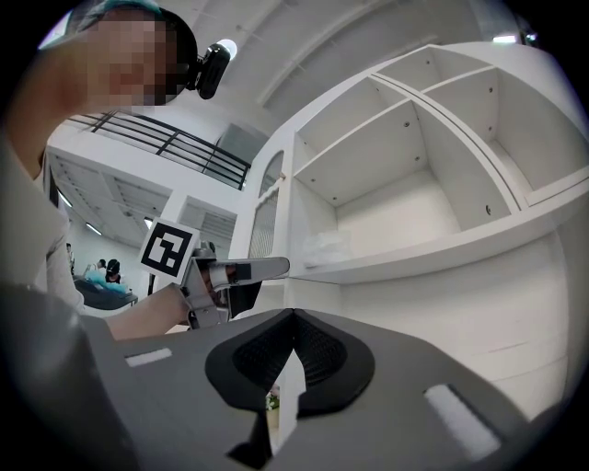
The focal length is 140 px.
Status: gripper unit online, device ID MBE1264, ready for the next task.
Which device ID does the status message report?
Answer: The device ID is MBE1264.
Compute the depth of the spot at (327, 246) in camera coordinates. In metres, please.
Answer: Roughly 0.25 metres.
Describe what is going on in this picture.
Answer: A person with a blurred-out face and a head-mounted device holds out a gripper with a square marker on it beside an empty white shelving unit, with a balcony and other people in the background.
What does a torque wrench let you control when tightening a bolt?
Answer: How much turning force is applied
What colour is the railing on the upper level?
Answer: The railing is black.
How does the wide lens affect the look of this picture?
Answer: Curved lines and dark corners
